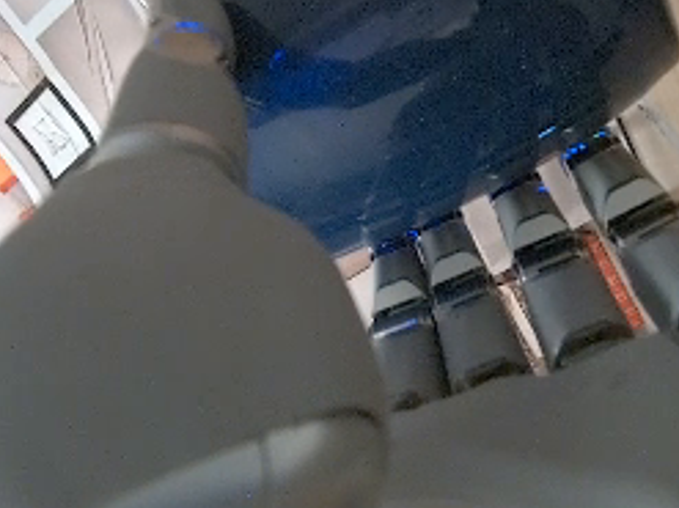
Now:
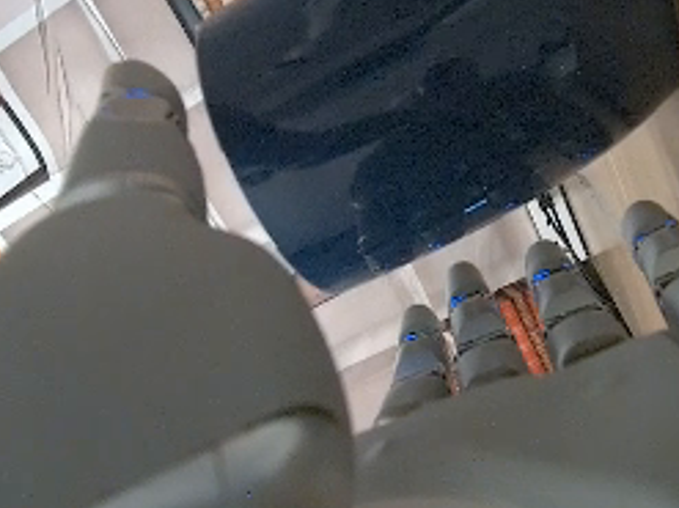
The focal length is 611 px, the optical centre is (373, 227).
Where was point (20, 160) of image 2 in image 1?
[71, 141]
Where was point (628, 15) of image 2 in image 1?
moved
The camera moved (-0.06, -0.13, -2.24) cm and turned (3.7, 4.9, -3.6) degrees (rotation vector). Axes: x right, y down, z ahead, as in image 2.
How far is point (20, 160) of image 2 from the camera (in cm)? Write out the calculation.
Match in image 1: (71, 141)
Lens distortion: small
With the camera's turn undone = (71, 141) rotated by (-3.7, -4.9, 3.6) degrees = (11, 157)
Parallax in x = 11 - 20 = -9 px, too small to triangulate
Depth by eye: about 83.0 cm
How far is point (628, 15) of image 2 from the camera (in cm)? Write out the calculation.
Match in image 1: it moved, so can't triangulate
Depth by eye: about 11.7 cm
